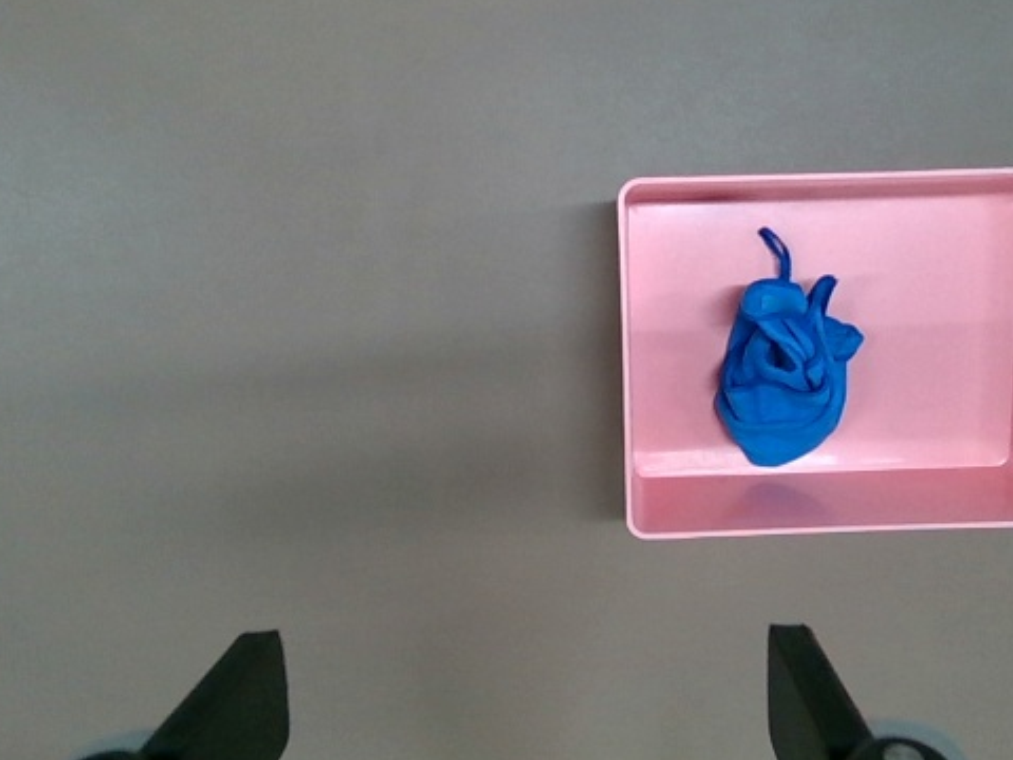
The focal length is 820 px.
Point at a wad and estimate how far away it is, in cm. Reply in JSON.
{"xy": [786, 370], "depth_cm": 59.5}
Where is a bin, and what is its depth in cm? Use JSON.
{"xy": [859, 501], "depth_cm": 60.3}
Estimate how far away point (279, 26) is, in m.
0.599
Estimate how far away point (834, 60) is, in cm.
59.9
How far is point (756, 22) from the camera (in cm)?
59.5
